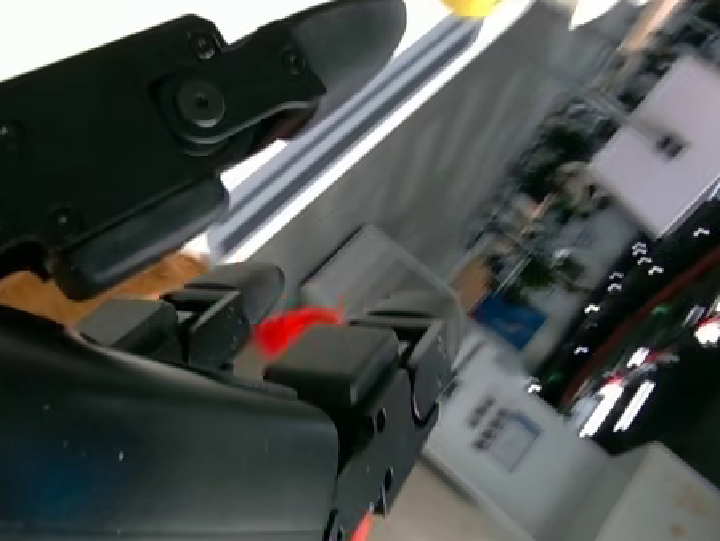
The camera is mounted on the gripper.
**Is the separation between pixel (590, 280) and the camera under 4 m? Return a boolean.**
false

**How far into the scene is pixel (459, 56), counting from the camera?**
around 0.68 m

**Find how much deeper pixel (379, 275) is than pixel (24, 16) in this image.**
around 2.71 m

